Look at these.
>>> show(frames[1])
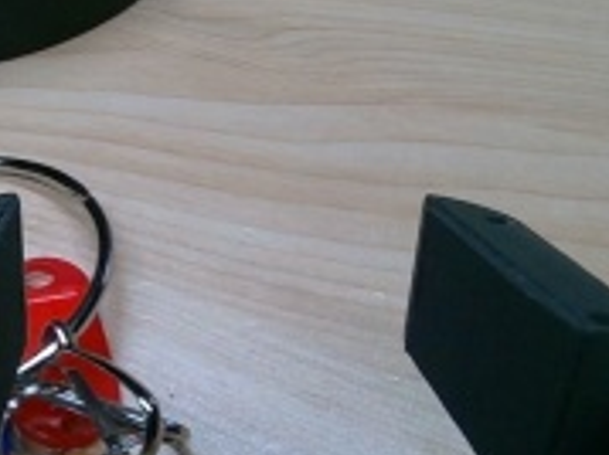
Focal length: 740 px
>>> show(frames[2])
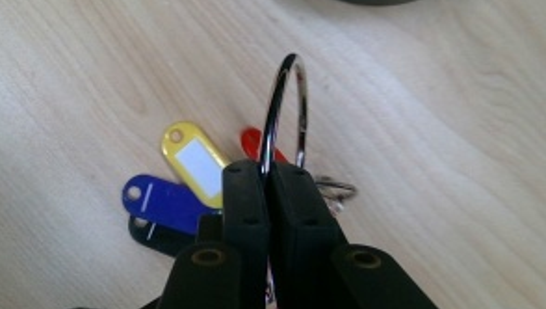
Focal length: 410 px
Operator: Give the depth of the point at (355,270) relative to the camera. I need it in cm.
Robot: 7.1 cm
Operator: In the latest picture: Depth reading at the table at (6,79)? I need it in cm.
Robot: 18.2 cm
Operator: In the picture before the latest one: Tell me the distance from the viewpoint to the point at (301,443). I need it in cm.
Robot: 14.1 cm
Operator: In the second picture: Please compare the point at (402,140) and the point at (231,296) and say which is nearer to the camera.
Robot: the point at (231,296)
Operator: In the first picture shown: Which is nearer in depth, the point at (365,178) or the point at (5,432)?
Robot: the point at (5,432)
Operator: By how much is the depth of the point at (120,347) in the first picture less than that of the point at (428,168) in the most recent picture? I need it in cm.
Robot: 7.6 cm
